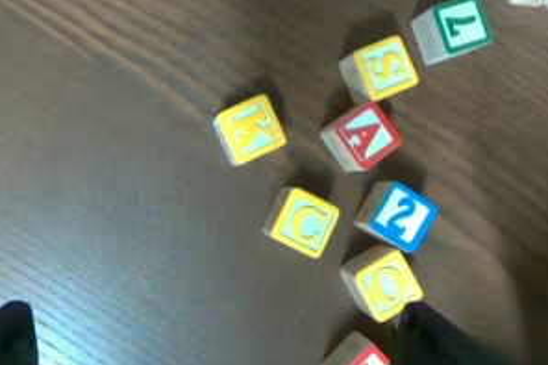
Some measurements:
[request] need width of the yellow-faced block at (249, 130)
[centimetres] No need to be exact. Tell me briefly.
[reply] To grasp the yellow-faced block at (249, 130), the gripper must open about 3 cm.
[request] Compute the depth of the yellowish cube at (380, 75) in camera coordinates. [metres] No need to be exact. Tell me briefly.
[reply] The range from the camera to the yellowish cube at (380, 75) is 0.34 m.
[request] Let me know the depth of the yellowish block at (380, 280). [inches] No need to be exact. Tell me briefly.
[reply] Looking through the camera, the yellowish block at (380, 280) is about 13 in away.
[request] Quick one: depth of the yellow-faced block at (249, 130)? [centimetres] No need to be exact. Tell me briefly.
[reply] The yellow-faced block at (249, 130) sits 33 cm from the camera.
